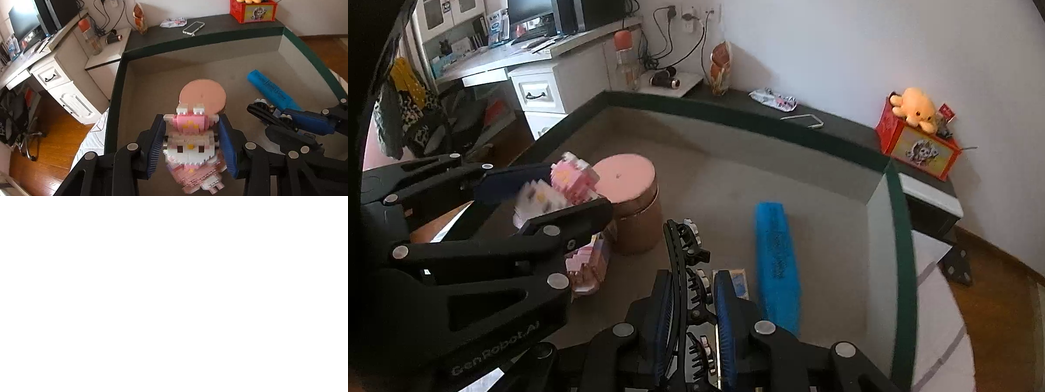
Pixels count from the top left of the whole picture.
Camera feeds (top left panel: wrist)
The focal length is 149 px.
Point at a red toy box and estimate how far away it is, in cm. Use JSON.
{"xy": [252, 10], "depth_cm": 88.9}
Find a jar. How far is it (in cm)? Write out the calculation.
Location: (203, 95)
Opposite edges: (181, 89), (225, 102)
Span in pixels = sqrt((225 - 181)^2 + (102 - 89)^2) = 46 px
Actual span ≈ 4.4 cm
Depth = focal length * actual span / span in pixels = 149 * 4.4 / 46 = 14.3 cm
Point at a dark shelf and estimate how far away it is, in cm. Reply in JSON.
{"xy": [217, 27], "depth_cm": 94.4}
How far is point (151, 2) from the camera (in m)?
0.944
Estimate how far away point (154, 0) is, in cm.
93.5
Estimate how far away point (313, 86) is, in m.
0.166
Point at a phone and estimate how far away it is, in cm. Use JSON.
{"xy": [193, 27], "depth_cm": 96.0}
